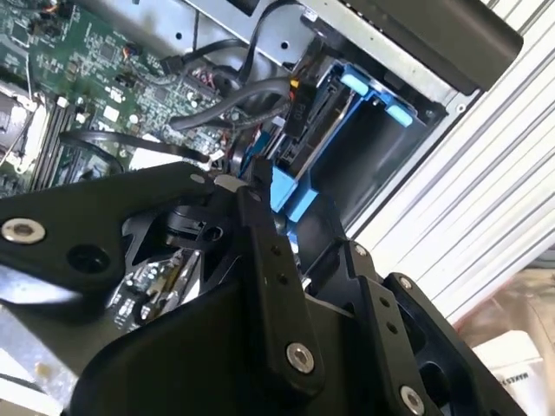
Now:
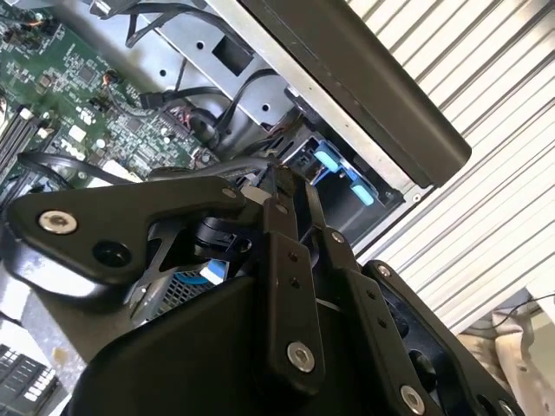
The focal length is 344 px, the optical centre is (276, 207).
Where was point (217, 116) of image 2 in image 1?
[238, 69]
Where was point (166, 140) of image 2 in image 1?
[194, 105]
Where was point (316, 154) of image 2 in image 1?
[343, 80]
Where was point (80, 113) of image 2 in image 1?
[109, 92]
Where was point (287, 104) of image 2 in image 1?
[307, 36]
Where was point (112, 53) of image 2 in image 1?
[127, 25]
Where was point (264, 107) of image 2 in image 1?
[283, 45]
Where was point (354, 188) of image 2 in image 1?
[389, 110]
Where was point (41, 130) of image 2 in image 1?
[78, 115]
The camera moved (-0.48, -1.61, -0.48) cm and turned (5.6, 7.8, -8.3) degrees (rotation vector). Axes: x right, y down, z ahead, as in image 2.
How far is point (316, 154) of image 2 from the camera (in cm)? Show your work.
In image 1: (343, 80)
Lens distortion: small
Without the rotation = (343, 80) rotated by (-5.6, -7.8, 8.3) degrees = (309, 126)
Parallax in y = 126 - 154 = -28 px
Pixels from centre = 126 - 207 = -81 px
Depth = (focal length * move down - pixels from centre * move ahead) / parallax = (344 * (-1.61) - (-81) * (-0.48)) / (-28) = (-553.84 - 38.88) / (-28) = -592.72 / (-28) = 21.2 cm
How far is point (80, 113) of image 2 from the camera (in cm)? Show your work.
In image 1: (109, 92)
Lens distortion: small
Without the rotation = (109, 92) rotated by (-5.6, -7.8, 8.3) degrees = (71, 94)
Parallax in y = 94 - 113 = -19 px
Pixels from centre = 94 - 207 = -113 px
Depth = (focal length * move down - pixels from centre * move ahead) / parallax = (344 * (-1.61) - (-113) * (-0.48)) / (-19) = (-553.84 - 54.24) / (-19) = -608.08 / (-19) = 32.0 cm
